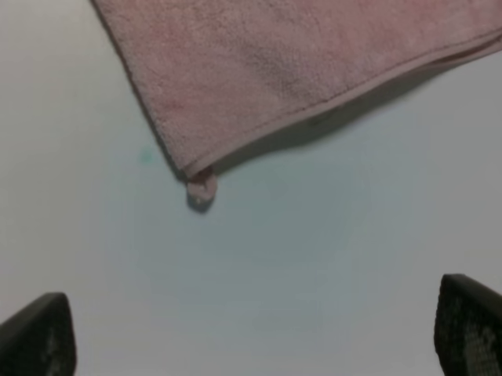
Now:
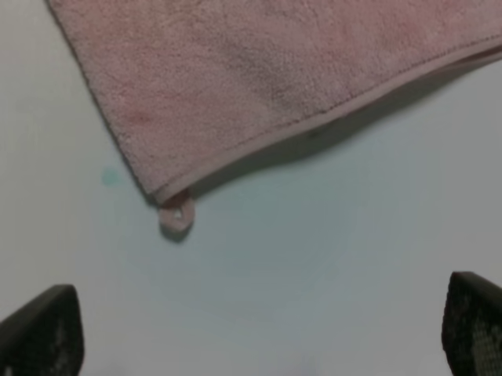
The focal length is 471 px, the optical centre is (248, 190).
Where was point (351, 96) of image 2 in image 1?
[348, 88]
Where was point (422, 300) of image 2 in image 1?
[408, 267]
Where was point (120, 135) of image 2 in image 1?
[157, 119]
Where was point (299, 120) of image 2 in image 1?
[305, 108]
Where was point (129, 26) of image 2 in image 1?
[165, 29]
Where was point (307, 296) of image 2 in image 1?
[311, 261]
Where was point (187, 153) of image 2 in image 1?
[212, 135]
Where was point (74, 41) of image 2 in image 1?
[120, 41]
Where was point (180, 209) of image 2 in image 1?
[204, 184]
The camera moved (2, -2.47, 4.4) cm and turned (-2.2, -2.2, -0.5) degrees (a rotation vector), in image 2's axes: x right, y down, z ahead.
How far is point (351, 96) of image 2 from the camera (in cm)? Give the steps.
Match in image 1: (348, 88)
Lens distortion: small
Corrected for the turn = (348, 88) rotated by (2.2, 2.2, 0.5) degrees = (369, 69)
Parallax in y = 69 - 96 = -27 px
Pixels from centre = 69 - 190 = -121 px
Depth = (focal length * move down - pixels from centre * move ahead) / parallax = (471 * (-2.47) - (-121) * 4.4) / (-27) = (-1163.37 - (-532.4)) / (-27) = -630.97 / (-27) = 23.4 cm
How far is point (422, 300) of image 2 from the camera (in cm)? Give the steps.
Match in image 1: (408, 267)
Lens distortion: small
Corrected for the turn = (408, 267) rotated by (2.2, 2.2, 0.5) degrees = (427, 251)
Parallax in y = 251 - 300 = -49 px
Pixels from centre = 251 - 190 = 61 px
Depth = (focal length * move down - pixels from centre * move ahead) / parallax = (471 * (-2.47) - 61 * 4.4) / (-49) = (-1163.37 - 268.4) / (-49) = -1431.77 / (-49) = 29.2 cm
